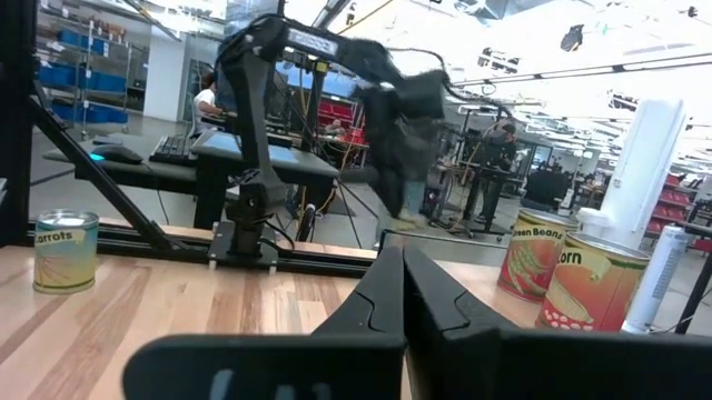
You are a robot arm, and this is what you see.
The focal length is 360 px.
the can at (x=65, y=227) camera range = 48 cm
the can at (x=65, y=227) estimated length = 12 cm
